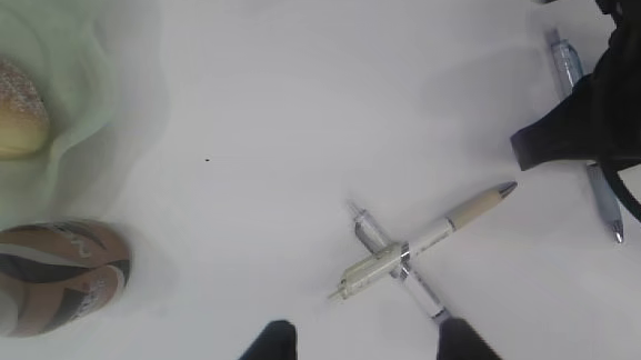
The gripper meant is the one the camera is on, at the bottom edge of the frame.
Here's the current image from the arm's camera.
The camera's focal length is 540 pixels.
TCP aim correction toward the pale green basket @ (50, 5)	19.4 cm left / 7.2 cm up.
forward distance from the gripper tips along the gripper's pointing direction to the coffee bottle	14.1 cm.
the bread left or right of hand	Left.
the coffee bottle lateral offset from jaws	14.8 cm left.
